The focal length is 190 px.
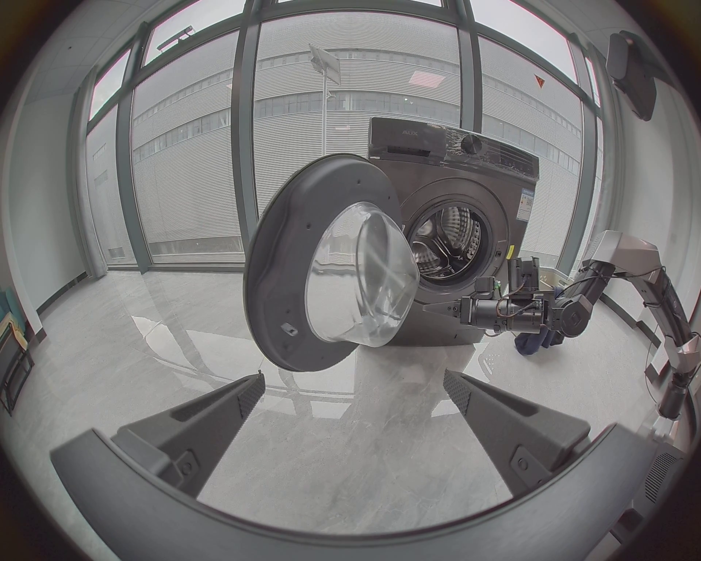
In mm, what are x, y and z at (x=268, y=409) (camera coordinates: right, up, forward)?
(-275, -439, 539)

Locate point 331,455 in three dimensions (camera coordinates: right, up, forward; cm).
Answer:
(-5.4, -50.7, 42.6)

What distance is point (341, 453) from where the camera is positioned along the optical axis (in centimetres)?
43.2

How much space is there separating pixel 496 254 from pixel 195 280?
1937 millimetres

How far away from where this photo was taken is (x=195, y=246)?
1382 mm

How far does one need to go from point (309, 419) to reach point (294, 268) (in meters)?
0.541

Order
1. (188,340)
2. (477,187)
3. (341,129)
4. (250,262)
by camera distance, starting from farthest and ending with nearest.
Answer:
(341,129), (188,340), (477,187), (250,262)

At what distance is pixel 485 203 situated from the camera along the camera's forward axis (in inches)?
19.65

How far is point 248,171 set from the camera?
109.2 cm

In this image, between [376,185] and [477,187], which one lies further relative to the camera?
[477,187]

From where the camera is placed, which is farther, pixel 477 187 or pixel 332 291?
pixel 477 187

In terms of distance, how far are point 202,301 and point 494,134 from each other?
226.9 cm

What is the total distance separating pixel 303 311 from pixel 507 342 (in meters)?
1.075

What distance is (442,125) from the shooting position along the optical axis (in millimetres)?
407

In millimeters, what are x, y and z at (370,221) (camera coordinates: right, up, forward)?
(30, 84, 264)

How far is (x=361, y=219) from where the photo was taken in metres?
0.264

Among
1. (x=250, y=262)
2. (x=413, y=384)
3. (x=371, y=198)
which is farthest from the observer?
(x=413, y=384)

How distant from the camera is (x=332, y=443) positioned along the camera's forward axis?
45.8cm

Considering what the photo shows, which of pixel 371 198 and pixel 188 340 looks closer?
pixel 371 198

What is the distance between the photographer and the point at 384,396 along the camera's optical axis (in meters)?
0.608

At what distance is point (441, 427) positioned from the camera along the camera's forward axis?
488 mm

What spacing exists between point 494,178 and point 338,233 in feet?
1.820

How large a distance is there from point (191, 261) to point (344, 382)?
1738 millimetres
